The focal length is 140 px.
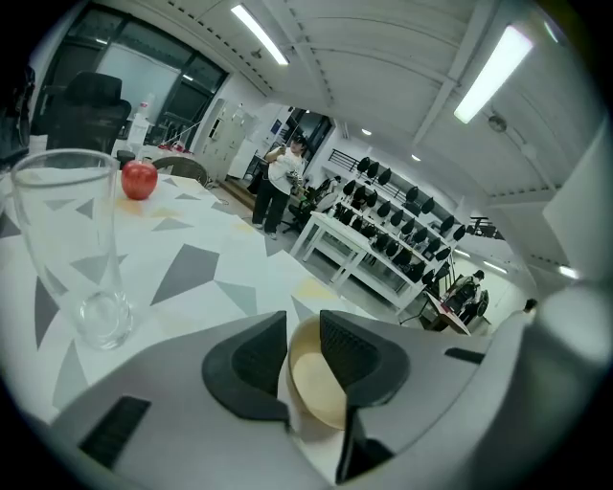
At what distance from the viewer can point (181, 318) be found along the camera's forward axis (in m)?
0.109

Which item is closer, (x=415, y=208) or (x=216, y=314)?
(x=216, y=314)

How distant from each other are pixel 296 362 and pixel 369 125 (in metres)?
3.576

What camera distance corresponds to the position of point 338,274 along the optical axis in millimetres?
1944

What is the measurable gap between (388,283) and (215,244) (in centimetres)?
330.8

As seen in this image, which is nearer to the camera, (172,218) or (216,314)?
(216,314)

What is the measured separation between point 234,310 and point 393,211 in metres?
2.486

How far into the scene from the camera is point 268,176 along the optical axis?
74.64 inches

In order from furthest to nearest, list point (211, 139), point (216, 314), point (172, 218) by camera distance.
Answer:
point (211, 139) > point (172, 218) > point (216, 314)

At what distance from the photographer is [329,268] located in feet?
7.852

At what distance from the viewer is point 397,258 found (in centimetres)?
205.7

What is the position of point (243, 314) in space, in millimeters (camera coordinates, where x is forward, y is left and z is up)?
(157, 74, -88)

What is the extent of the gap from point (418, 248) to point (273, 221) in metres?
2.440

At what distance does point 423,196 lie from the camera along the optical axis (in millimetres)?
1802

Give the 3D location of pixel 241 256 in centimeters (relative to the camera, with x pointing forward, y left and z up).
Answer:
(24.8, 11.4, -2.5)

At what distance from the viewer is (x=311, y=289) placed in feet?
0.899

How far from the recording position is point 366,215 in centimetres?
213.6

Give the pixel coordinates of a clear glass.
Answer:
(76, 250)
